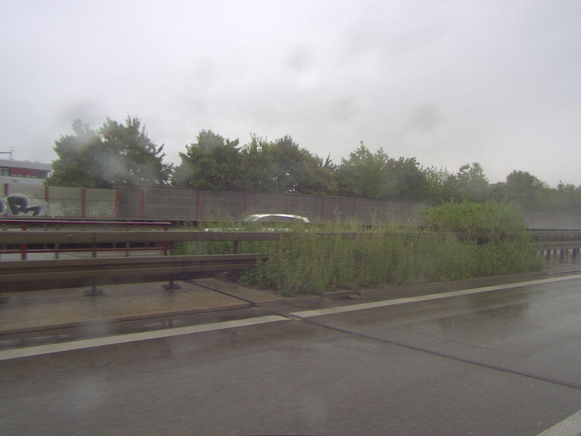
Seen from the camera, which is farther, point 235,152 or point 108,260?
point 235,152

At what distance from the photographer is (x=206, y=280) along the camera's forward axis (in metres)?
7.46

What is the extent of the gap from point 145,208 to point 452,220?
69.7 feet

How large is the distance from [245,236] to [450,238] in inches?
250

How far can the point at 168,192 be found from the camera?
2665 cm

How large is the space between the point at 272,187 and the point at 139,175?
35.4 feet

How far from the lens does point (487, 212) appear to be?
40.6 ft

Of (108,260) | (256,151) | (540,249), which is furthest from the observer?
(256,151)

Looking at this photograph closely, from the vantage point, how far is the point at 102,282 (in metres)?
6.66

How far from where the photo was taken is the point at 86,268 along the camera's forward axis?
5.78 metres

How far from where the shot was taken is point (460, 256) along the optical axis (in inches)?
392

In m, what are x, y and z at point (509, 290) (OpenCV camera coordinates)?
(6.81, 2.17, 11.22)

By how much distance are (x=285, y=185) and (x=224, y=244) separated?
24.6m

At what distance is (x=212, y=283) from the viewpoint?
7.41 metres

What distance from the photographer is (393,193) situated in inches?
1645

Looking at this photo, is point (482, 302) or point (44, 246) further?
point (482, 302)

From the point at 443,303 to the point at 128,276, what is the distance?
776 cm

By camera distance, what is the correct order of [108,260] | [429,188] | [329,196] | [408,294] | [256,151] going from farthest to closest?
1. [429,188]
2. [329,196]
3. [256,151]
4. [408,294]
5. [108,260]

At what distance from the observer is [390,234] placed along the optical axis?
9488mm

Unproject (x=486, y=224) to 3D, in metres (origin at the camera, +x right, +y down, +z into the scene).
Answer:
(6.45, 0.21, 11.87)

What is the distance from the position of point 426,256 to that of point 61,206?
22456 mm

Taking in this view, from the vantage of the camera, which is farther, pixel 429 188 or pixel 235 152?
pixel 429 188

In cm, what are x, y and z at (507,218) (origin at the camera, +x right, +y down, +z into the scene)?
(777, 4, 1295)
